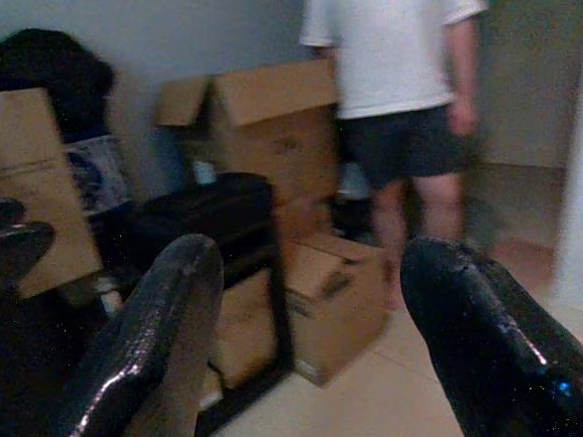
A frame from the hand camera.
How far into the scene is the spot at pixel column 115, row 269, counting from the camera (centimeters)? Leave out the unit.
90.1

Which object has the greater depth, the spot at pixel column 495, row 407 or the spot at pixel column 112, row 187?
spot at pixel column 112, row 187

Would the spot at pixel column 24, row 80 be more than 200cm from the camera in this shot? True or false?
False.

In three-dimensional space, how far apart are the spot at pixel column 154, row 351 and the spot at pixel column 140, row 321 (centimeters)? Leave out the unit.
0.6

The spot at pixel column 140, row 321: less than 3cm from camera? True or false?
False.

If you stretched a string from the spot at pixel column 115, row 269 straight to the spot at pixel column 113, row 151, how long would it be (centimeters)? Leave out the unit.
33.6

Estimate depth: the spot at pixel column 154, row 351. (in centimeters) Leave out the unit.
6.1

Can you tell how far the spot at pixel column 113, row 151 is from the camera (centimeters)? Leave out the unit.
105.0

